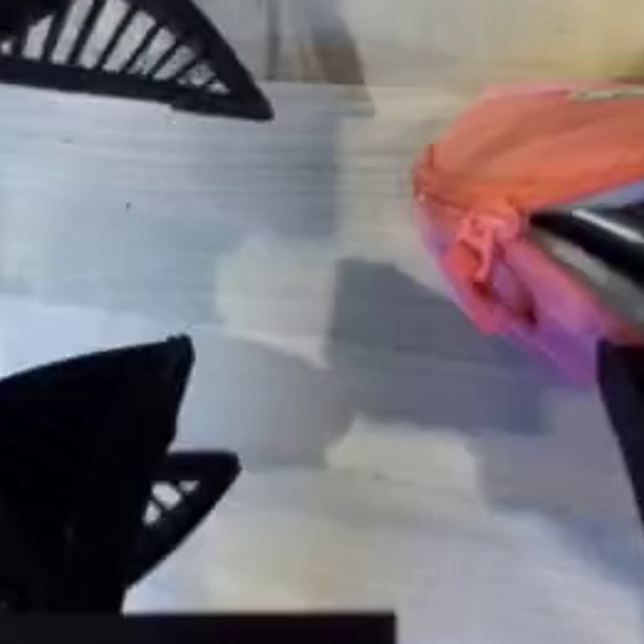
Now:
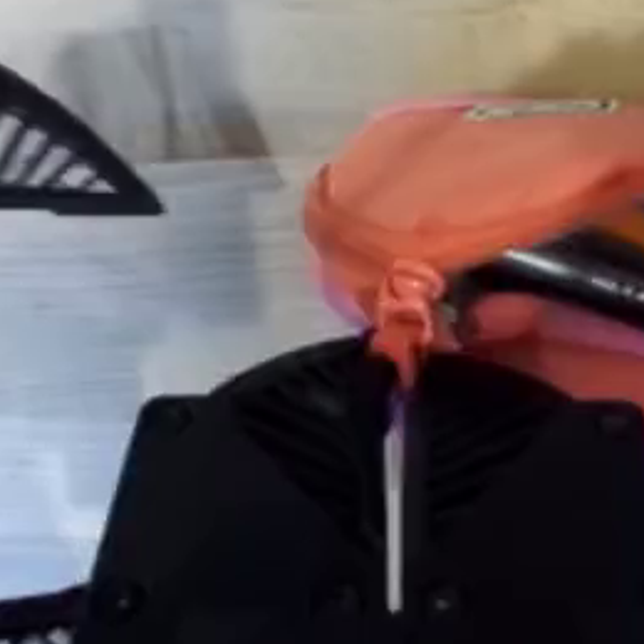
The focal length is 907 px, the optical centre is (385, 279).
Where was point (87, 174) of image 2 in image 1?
[208, 74]
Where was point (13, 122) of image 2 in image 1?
[150, 18]
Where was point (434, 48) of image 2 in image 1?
out of view
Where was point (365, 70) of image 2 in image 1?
[464, 12]
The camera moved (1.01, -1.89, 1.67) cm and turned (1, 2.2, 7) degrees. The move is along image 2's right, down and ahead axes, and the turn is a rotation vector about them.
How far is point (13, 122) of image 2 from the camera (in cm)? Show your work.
Same point in image 1: (150, 18)
Lens distortion: small
Without the rotation = (150, 18) rotated by (-1, -2.2, -7) degrees = (84, 65)
Shift in x = 84 - 13 = 71 px
Pixels from centre = 84 - 385 = -301 px
Depth = (focal length * move right - pixels from centre * move ahead) / shift = (907 * 1.01 - (-301) * 1.67) / 71 = (916.07 - (-502.67)) / 71 = 1418.74 / 71 = 20.0 cm
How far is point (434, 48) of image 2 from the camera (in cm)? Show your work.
Same point in image 1: out of view, so can't triangulate
Estimated depth ~ 27.6 cm
